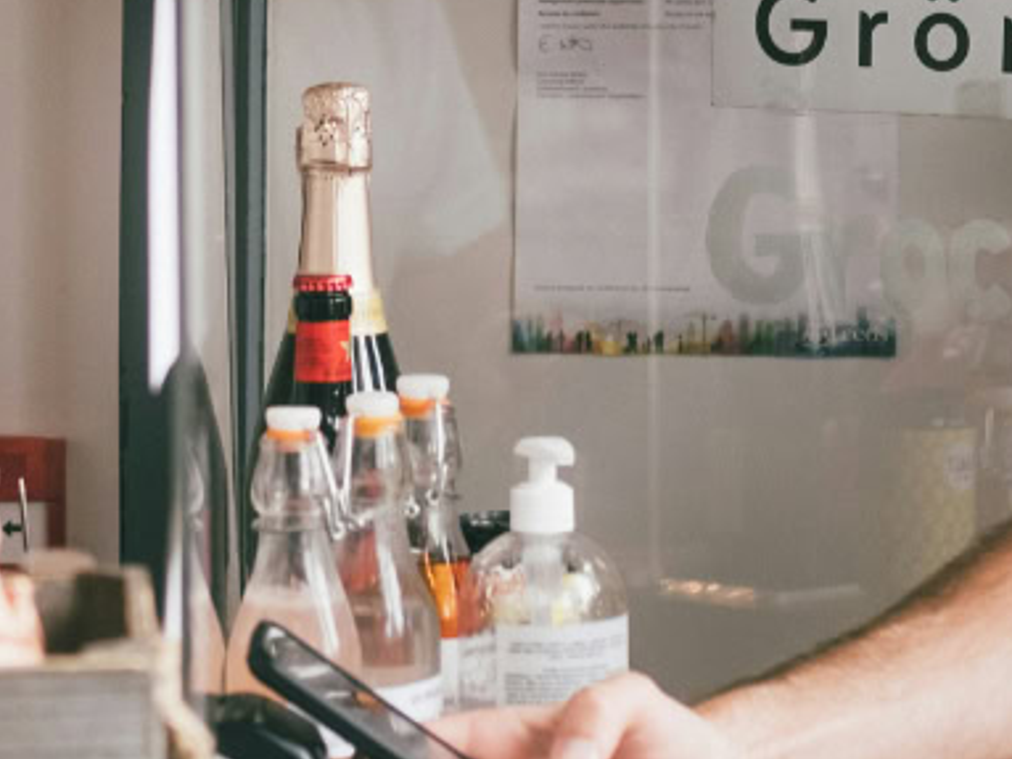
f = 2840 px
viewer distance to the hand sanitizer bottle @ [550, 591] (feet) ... 4.1
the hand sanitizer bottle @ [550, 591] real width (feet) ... 0.2
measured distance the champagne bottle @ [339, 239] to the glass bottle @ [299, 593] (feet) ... 0.7
